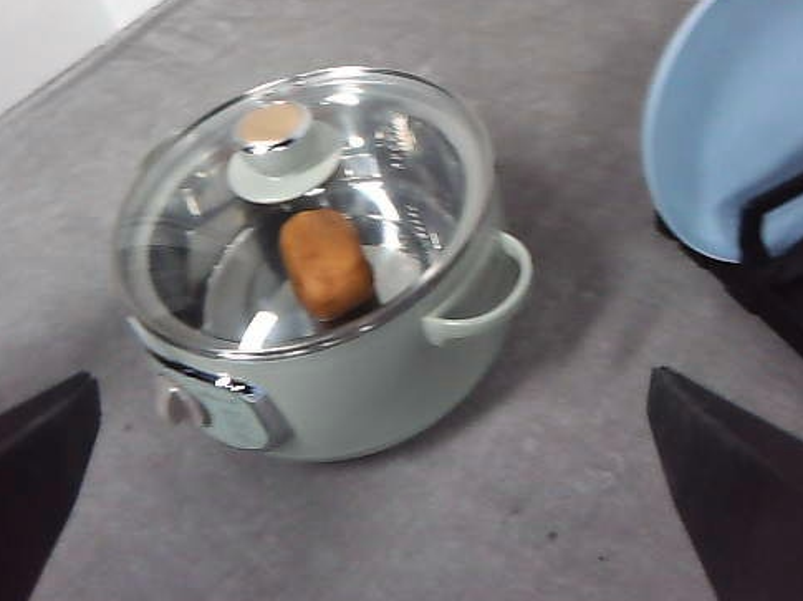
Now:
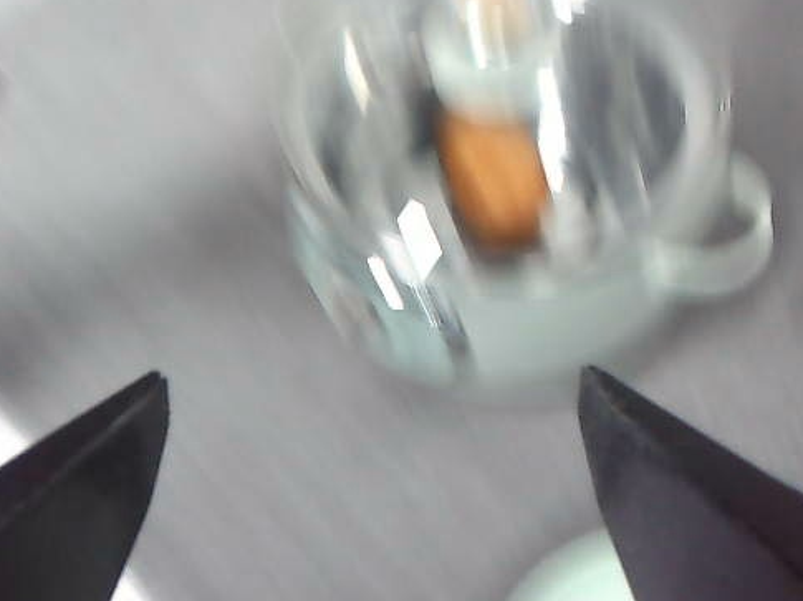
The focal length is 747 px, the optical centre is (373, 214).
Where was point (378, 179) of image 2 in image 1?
[234, 285]
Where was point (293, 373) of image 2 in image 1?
[163, 480]
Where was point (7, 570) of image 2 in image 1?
on the gripper
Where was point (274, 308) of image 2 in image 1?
[149, 420]
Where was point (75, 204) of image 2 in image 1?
out of view
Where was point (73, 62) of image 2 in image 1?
out of view
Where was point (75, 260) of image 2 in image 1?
out of view
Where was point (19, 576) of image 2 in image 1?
on the gripper
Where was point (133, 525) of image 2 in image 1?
on the gripper
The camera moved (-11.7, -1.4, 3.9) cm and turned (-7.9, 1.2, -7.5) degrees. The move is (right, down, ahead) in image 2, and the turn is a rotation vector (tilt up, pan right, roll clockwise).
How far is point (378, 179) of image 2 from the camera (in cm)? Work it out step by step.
Match in image 1: (234, 285)
Lens distortion: small
Corrected for the turn = (234, 285) rotated by (7.9, -1.2, 7.5) degrees = (217, 162)
Parallax in x = 217 - 378 = -161 px
Pixels from centre = 217 - 373 = -156 px
Depth = (focal length * move right - pixels from centre * move ahead) / parallax = (747 * (-11.7) - (-156) * 3.9) / (-161) = (-8739.9 - (-608.4)) / (-161) = -8131.5 / (-161) = 50.5 cm
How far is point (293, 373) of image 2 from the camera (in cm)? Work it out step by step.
Match in image 1: (163, 480)
Lens distortion: small
Corrected for the turn = (163, 480) rotated by (7.9, -1.2, 7.5) degrees = (128, 341)
Parallax in x = 128 - 293 = -165 px
Pixels from centre = 128 - 373 = -245 px
Depth = (focal length * move right - pixels from centre * move ahead) / parallax = (747 * (-11.7) - (-245) * 3.9) / (-165) = (-8739.9 - (-955.5)) / (-165) = -7784.4 / (-165) = 47.2 cm
